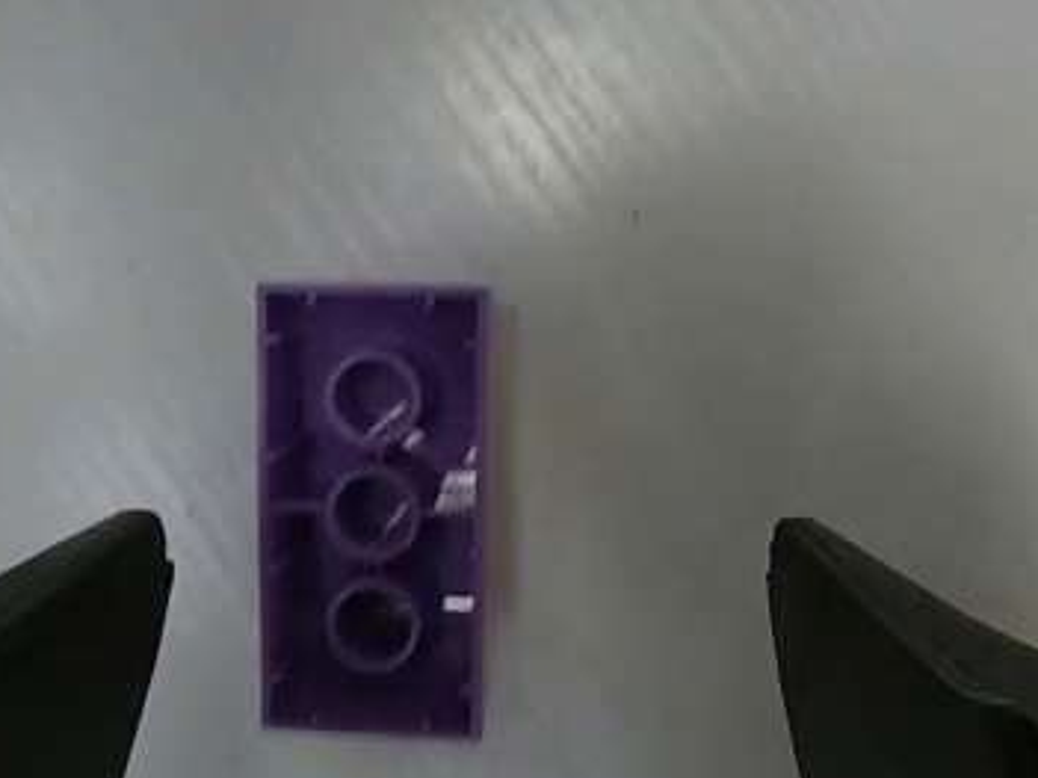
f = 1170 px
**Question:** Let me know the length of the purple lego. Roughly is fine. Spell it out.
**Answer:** Six centimetres.

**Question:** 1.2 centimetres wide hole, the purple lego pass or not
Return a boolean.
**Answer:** False

